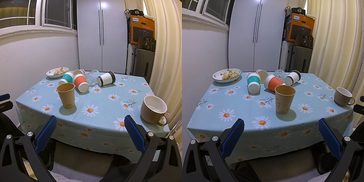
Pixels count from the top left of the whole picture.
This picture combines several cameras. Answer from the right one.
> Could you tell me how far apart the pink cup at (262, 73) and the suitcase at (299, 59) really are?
100.5 cm
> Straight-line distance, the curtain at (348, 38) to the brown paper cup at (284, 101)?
110.2 cm
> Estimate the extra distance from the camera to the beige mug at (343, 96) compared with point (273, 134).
7.3 cm
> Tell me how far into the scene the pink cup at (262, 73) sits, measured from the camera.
50.8 cm
